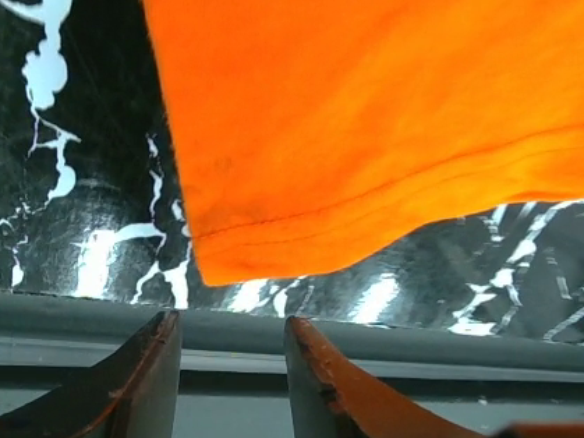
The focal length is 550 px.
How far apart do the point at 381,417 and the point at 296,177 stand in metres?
0.075

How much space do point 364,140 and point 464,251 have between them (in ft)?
0.215

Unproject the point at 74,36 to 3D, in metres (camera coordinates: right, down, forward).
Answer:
(-0.043, -0.036, 0.105)

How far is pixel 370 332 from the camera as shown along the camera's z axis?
20.3 centimetres

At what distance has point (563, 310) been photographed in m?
0.226

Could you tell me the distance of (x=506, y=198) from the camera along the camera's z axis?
16.9cm

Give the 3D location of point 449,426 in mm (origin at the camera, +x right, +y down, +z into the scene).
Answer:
(21, 28, 74)

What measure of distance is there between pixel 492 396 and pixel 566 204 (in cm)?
12.0

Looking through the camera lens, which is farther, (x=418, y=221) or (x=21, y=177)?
(x=418, y=221)

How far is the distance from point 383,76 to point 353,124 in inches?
0.52

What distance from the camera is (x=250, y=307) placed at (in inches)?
6.71

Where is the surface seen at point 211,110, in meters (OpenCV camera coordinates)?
(-0.018, -0.024, 0.123)

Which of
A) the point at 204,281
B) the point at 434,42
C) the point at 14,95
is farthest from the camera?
the point at 204,281

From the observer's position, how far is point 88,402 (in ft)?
0.263

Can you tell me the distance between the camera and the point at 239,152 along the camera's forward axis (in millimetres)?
132

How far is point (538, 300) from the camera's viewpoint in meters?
0.216

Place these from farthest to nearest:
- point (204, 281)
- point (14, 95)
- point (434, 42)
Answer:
point (204, 281) > point (434, 42) > point (14, 95)

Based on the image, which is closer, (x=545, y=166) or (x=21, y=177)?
(x=21, y=177)

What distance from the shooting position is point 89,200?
0.129m

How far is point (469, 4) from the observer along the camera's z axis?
125mm

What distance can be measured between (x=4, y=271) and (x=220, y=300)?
6.2cm

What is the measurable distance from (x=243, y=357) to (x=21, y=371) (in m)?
0.075
